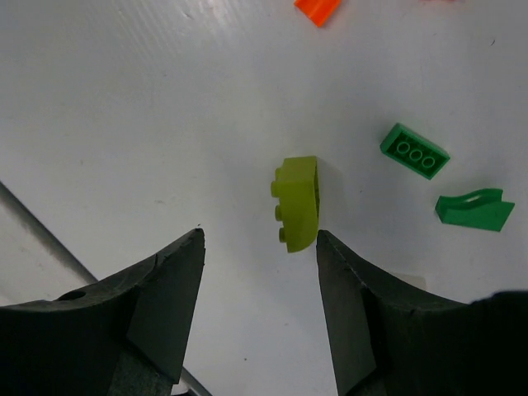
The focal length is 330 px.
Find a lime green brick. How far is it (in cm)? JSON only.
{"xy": [299, 204], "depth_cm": 17.4}
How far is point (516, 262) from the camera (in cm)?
20.5
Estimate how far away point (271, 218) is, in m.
0.218
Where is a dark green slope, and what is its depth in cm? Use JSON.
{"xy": [474, 209], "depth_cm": 17.7}
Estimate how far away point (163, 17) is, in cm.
16.4
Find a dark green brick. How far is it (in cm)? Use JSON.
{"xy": [415, 151], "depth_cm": 16.9}
